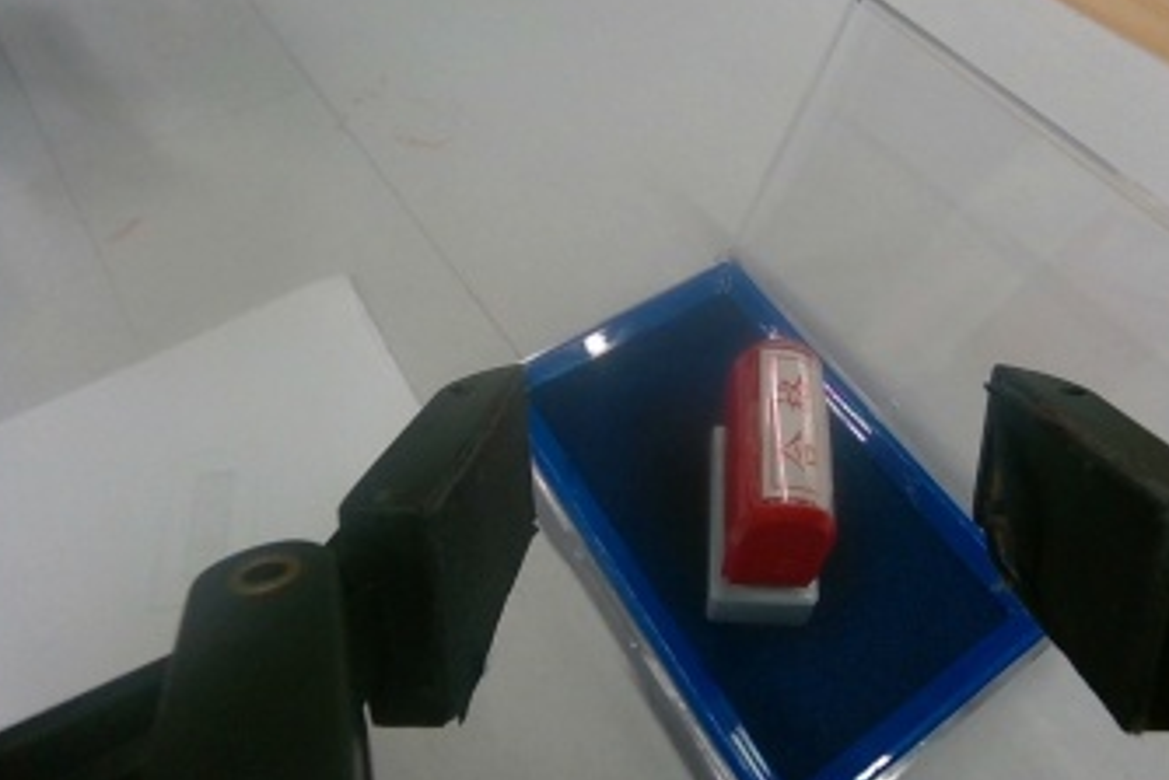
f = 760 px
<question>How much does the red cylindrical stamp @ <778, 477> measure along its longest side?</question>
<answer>5.1cm</answer>
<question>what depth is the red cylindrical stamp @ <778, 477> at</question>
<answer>14.2cm</answer>
